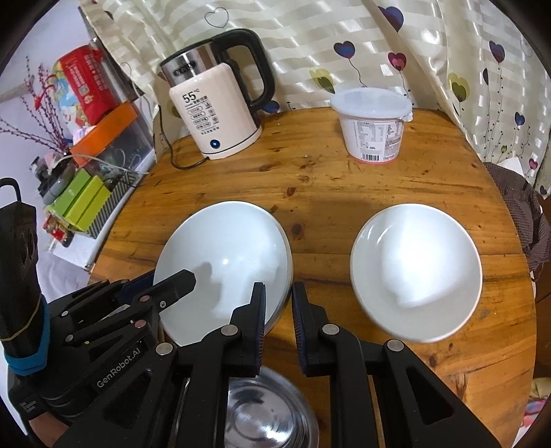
camera range to point 340,223 = 23.7 cm
camera-to-point 290,55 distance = 33.9 cm
d(point 274,73, point 184,242) = 40.5 cm
estimated 3D distance, point 165,289 to point 340,223 = 19.2 cm
straight-line distance point 155,210 to point 290,55 = 43.8 cm
point 165,289 depth estimate = 13.0 cm
